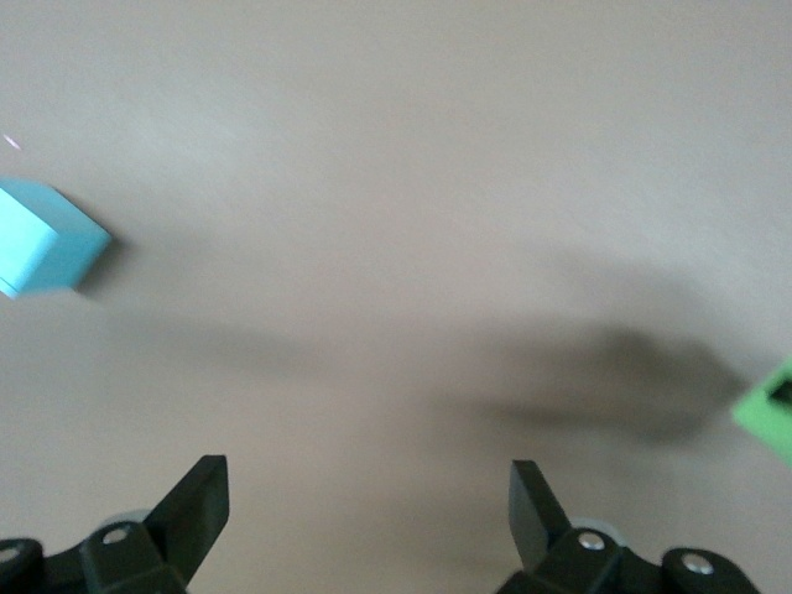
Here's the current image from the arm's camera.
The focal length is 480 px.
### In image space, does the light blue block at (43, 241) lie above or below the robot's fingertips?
Above

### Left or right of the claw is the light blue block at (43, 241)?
Left

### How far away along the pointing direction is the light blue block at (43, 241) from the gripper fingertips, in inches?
6.8 inches

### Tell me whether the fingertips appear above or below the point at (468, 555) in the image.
Above

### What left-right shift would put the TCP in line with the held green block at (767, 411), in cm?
Right: 20.8 centimeters

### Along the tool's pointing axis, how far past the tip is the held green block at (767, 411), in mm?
91 millimeters

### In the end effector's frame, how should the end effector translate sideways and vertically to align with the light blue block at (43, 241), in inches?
Left: 9.3 inches and up: 3.5 inches

